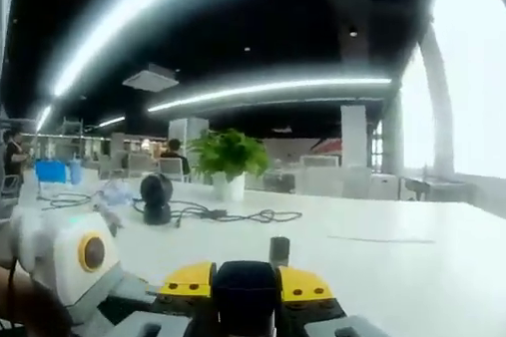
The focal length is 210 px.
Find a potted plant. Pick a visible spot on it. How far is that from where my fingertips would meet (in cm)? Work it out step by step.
Where the fingertips would meet: pixel (272, 251), depth: about 12.8 cm
Potted plant: pixel (228, 156), depth: about 87.2 cm
Forward = object depth - fingertip depth = 87.2 - 12.8 = 74.4 cm
Right of the fingertips: about -12.0 cm
Down from the fingertips: about -9.4 cm
Total distance = sqrt(forward^2 + right^2 + down^2) = sqrt(74.4^2 + (-12.0)^2 + (-9.4)^2) = 75.9 cm
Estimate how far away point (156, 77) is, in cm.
326.4
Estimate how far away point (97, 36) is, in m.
1.96
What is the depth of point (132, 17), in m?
1.84
